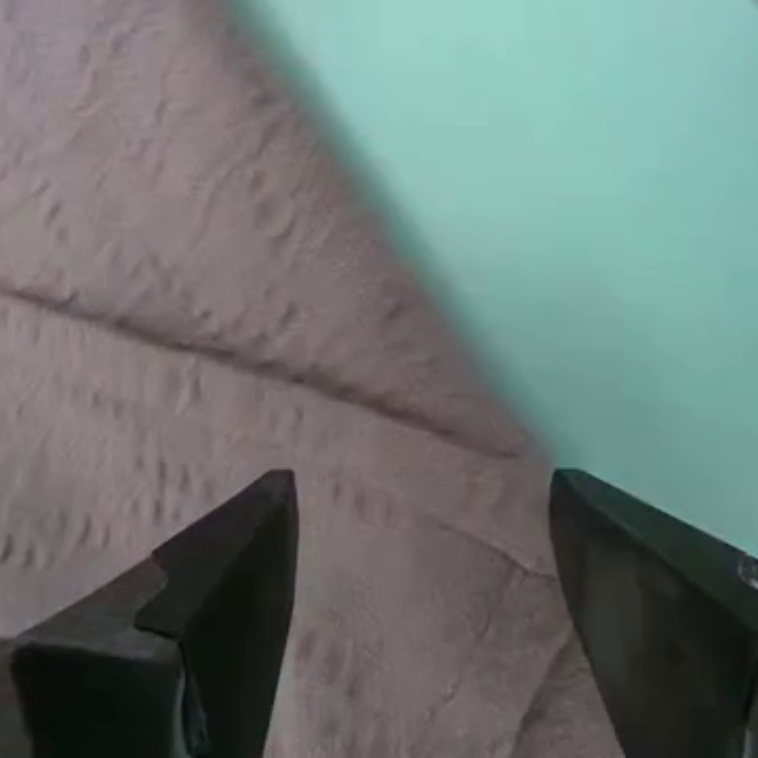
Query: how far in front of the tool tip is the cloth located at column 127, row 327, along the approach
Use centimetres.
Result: approx. 5.3 centimetres
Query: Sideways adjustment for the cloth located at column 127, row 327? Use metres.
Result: 0.063 metres to the left
